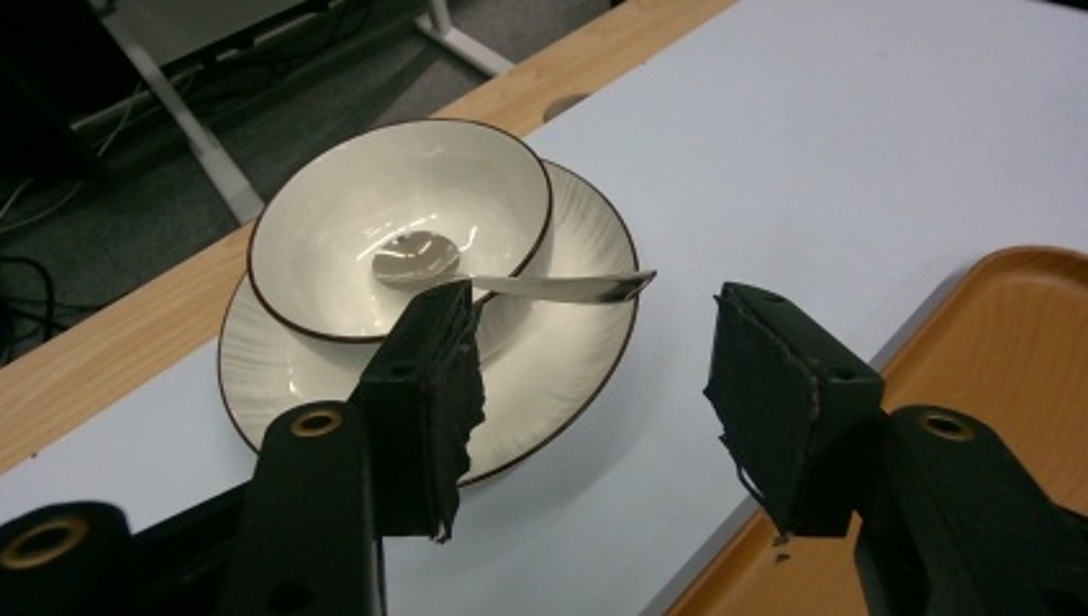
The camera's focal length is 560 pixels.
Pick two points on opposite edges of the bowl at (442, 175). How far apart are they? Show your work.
Actual span ~ 11.5 cm
Opposite edges: (254, 292), (536, 156)
Span in the image = sqrt((536 - 254)**2 + (292 - 156)**2) = 313 px
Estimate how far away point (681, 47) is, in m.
0.383
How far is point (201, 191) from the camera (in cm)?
141.6
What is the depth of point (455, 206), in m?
0.250
